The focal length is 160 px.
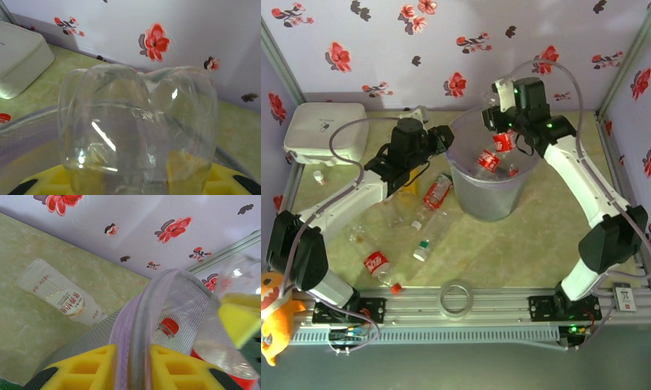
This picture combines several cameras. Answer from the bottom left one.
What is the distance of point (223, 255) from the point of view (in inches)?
26.03

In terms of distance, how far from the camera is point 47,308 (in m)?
0.340

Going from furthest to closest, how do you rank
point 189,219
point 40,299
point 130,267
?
point 130,267
point 189,219
point 40,299

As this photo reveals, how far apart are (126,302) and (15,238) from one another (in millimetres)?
340

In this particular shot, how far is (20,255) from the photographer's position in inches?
13.51

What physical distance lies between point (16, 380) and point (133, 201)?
0.447m

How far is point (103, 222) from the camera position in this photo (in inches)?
17.56

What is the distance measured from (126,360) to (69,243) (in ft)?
1.472

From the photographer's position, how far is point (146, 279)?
70.2cm

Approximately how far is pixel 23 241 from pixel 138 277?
1.342 feet

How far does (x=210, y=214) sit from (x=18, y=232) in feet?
1.720

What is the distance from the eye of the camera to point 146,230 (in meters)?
0.498

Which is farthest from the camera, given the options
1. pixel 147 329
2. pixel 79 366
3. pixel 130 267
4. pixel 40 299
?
pixel 130 267

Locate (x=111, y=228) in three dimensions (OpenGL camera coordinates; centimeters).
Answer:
(-5.7, 18.8, -47.1)

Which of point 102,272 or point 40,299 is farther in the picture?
point 102,272

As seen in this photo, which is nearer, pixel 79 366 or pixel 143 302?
pixel 79 366

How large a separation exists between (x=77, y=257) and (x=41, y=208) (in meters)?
0.142

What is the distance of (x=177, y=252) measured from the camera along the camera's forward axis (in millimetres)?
623

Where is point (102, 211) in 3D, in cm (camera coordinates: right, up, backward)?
(-7.2, 21.2, -41.6)

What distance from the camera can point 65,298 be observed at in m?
0.311

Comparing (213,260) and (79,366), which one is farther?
(213,260)

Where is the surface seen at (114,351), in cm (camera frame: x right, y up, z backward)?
(-0.9, -3.2, -8.5)

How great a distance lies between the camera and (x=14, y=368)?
25.9 cm
